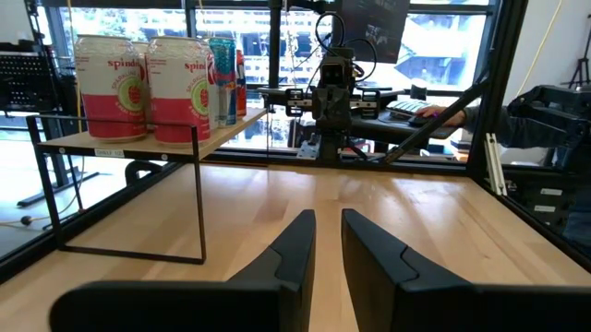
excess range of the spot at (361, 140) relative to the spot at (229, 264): 66.8 centimetres
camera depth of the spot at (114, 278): 34.6 centimetres
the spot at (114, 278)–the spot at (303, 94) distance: 43.6 centimetres
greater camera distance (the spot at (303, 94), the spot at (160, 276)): the spot at (303, 94)
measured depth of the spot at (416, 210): 54.7 centimetres
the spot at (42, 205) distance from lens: 231.7 centimetres
